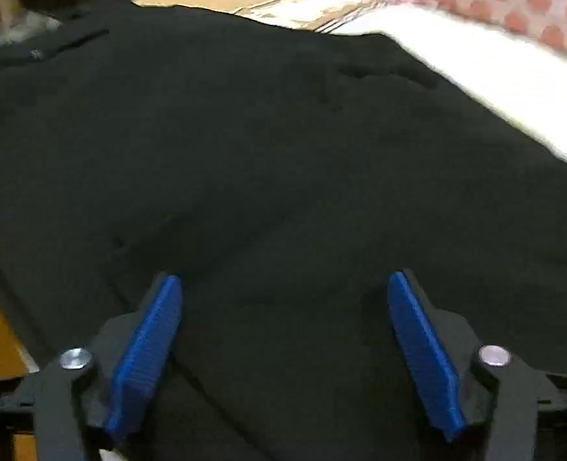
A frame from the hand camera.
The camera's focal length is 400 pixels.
point-to-point distance pixel (291, 43)–pixel (247, 458) (inches):
8.8
pixel (432, 28) depth (from camera) (inches):
13.0
closest between pixel (175, 119) and pixel (547, 228):
pixel (547, 228)
closest to lens, pixel (291, 43) or pixel (247, 458):
pixel (247, 458)
foreground pick, pixel (2, 8) vs pixel (360, 9):
pixel (360, 9)
est. distance pixel (547, 228) to pixel (2, 8) (inches):
90.8
